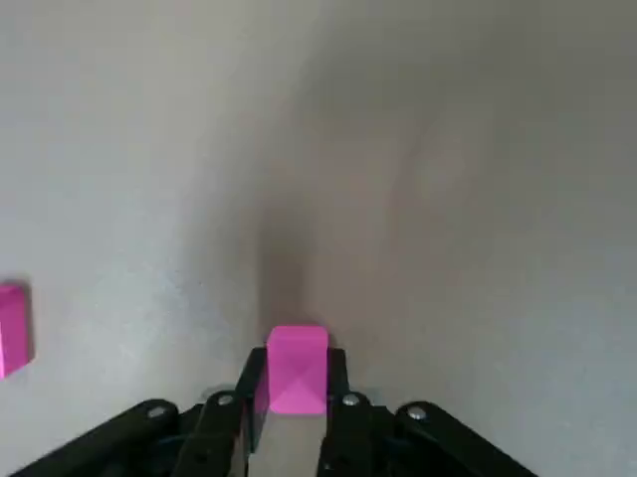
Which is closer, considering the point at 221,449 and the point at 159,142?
the point at 221,449

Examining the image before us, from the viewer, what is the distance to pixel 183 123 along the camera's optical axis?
14.7cm

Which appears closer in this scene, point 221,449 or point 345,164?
point 221,449

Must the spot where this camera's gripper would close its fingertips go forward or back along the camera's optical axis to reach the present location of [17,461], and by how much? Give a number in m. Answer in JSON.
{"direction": "forward", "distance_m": 0.025}

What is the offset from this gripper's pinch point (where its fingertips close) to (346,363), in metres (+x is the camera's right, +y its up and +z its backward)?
(0.020, 0.000, -0.007)

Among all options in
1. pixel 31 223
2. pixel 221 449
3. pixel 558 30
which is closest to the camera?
pixel 221 449

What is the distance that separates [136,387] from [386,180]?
14.0 cm

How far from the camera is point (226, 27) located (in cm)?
14.0

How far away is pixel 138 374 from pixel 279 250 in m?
0.085

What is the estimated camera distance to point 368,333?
16.0 cm

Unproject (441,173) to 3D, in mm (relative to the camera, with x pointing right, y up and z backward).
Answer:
(46, 27, -146)

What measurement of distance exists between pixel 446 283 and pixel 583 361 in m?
0.066

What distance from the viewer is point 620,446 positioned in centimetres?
16.4

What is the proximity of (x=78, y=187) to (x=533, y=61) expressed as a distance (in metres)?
0.180

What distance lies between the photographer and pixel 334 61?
14.0 centimetres

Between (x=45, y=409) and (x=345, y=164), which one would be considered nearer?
(x=345, y=164)

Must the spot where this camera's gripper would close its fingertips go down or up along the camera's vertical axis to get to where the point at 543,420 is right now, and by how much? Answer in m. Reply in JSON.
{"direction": "down", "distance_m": 0.025}

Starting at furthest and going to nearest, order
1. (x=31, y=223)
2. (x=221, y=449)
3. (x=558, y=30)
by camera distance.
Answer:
(x=31, y=223) > (x=558, y=30) > (x=221, y=449)

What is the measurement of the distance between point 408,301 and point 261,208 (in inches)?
2.76

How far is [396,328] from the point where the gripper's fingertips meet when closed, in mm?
43

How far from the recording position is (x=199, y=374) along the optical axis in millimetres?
168

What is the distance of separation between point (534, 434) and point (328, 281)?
11.2 centimetres

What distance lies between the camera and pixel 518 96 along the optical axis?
0.139m

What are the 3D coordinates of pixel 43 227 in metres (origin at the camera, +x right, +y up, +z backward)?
(-0.115, 0.007, -0.158)

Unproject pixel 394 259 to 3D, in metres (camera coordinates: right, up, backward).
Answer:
(0.030, -0.006, -0.153)

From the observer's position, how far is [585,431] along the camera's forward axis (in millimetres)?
163

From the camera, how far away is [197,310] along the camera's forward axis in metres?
0.162
